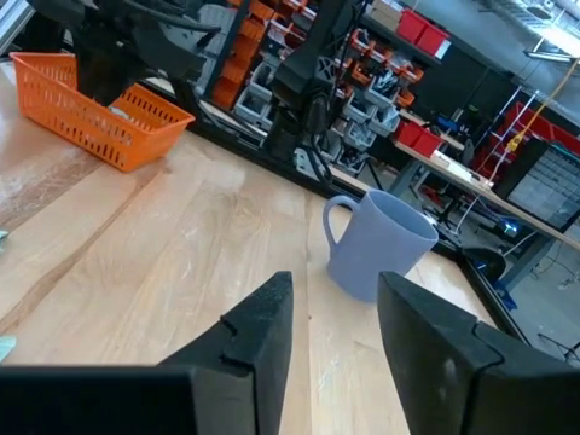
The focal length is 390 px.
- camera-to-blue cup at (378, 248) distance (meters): 0.386
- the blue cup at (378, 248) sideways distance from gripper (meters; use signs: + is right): 0.071
